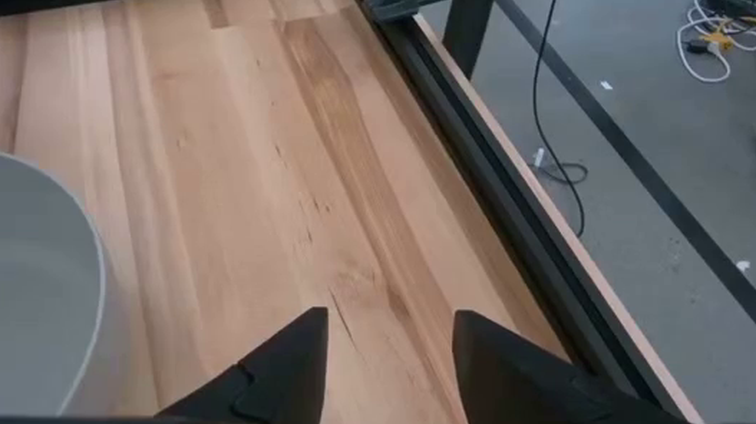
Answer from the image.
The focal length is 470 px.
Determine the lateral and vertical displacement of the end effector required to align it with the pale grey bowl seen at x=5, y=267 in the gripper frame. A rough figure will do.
18 centimetres to the left, 3 centimetres down
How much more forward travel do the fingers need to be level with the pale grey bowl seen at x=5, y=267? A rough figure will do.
10 centimetres
